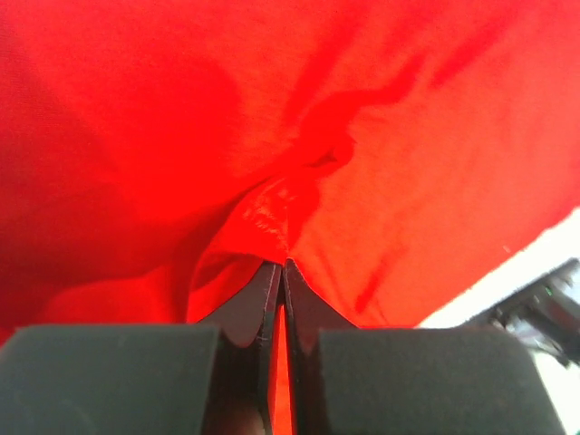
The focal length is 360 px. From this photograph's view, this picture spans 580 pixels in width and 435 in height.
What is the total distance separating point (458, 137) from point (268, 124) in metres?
0.14

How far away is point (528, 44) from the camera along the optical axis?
8.05 inches

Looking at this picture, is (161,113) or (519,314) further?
(519,314)

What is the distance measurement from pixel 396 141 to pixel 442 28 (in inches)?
2.23

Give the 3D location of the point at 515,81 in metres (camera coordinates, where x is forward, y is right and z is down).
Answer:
(0.216, 0.143, -0.086)

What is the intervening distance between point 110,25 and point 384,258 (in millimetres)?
210

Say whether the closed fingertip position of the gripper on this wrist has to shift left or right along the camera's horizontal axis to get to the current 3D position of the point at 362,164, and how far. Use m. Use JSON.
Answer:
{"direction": "right", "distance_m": 0.043}

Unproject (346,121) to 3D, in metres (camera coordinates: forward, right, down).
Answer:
(0.167, 0.030, -0.047)

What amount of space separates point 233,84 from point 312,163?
5.5cm

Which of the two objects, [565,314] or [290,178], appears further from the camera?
[565,314]

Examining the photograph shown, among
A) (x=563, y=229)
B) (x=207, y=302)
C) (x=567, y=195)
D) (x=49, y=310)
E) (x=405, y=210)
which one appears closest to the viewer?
(x=49, y=310)

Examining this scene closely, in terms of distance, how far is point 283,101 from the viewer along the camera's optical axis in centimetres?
14.2

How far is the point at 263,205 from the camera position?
6.29 inches

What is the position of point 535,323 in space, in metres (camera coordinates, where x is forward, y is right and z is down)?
(0.487, 0.350, 0.143)

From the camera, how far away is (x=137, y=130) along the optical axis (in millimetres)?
122

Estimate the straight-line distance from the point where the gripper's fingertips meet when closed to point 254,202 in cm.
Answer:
3.0

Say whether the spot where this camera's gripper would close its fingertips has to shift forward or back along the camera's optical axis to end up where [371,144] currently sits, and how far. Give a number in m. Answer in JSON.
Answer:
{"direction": "forward", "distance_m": 0.034}

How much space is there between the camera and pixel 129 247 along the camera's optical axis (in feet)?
0.48

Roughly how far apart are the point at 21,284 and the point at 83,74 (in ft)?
0.27

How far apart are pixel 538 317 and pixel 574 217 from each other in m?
0.15

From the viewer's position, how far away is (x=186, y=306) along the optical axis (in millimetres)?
173

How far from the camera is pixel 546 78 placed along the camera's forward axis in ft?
0.76

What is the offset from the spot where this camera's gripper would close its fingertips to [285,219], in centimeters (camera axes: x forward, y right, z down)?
(2.1, 0.2, -1.9)

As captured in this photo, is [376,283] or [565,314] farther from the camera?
[565,314]

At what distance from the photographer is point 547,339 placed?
0.48m

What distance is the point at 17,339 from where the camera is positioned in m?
0.03

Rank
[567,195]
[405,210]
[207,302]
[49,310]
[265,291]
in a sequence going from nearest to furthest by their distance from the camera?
[265,291]
[49,310]
[207,302]
[405,210]
[567,195]
